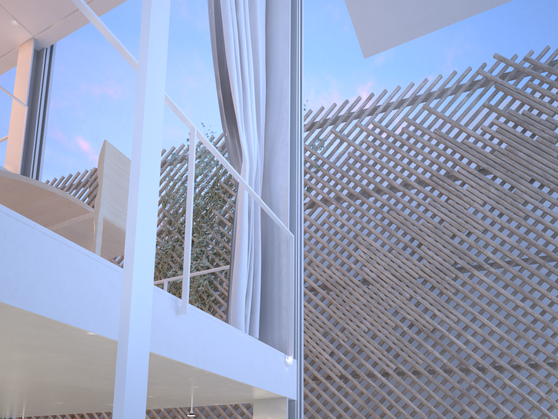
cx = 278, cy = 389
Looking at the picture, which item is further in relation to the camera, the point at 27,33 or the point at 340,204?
the point at 340,204

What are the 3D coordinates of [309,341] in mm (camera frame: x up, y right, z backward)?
(396, 246, -3646)

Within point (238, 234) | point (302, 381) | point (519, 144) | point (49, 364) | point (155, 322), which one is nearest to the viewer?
point (155, 322)

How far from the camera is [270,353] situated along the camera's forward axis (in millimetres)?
1609

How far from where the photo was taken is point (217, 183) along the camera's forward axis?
4269mm

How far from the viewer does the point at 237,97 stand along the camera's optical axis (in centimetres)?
174

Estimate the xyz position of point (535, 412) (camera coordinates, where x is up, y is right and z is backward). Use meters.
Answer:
(-0.20, 2.27, -3.96)

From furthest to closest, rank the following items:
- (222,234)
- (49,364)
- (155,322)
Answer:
(222,234) > (49,364) > (155,322)

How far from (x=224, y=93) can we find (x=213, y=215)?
220 centimetres

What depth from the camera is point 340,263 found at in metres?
3.73

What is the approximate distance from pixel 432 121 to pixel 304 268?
1.55 m

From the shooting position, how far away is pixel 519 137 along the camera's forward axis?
3350 mm

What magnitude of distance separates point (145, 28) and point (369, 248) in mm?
3542

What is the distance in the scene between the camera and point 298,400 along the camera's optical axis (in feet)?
5.94

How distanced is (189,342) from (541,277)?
2.92m

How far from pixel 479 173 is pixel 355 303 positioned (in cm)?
133

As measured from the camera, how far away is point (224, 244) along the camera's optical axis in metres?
4.08

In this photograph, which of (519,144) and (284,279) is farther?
(519,144)

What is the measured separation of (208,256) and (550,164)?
276cm

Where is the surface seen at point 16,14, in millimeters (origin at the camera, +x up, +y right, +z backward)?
(2345, -1644, -2804)

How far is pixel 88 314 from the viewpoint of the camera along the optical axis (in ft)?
2.94

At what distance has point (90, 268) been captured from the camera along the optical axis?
0.91 meters

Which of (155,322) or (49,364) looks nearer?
(155,322)
